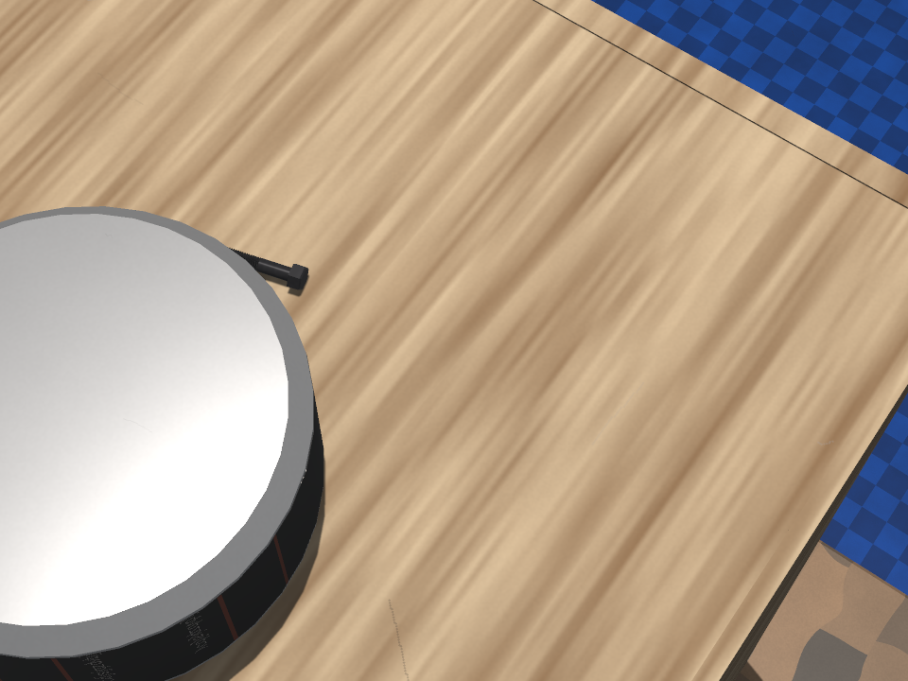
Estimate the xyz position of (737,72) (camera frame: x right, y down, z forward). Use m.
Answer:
(0.286, -0.271, 1.661)

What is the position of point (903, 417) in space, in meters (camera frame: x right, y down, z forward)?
(0.408, 0.070, 1.492)

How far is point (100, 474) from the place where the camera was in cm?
27.6

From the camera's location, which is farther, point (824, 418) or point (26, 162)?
point (26, 162)

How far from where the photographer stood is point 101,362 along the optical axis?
28.5cm

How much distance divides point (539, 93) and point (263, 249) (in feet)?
0.23

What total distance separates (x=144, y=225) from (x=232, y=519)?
0.195 ft

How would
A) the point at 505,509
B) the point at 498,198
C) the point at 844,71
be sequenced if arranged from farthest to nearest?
the point at 844,71, the point at 498,198, the point at 505,509

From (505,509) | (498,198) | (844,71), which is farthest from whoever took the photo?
(844,71)

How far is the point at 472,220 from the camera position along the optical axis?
0.34m

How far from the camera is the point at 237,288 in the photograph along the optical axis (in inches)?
11.49

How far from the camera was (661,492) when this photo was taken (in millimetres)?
312

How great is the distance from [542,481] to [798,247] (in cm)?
7.4

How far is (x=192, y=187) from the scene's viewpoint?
0.34 m

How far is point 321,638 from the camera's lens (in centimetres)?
29.9

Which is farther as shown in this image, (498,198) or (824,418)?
(498,198)

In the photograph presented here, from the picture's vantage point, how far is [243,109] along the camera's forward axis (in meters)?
0.35

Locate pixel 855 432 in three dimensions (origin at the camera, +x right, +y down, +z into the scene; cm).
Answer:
(7.8, 1.8, 31.8)

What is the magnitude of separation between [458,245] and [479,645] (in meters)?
0.08

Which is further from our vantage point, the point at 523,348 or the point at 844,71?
the point at 844,71

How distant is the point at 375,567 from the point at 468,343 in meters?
0.05

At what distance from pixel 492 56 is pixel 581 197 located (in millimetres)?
40

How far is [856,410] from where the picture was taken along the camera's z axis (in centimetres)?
32.0
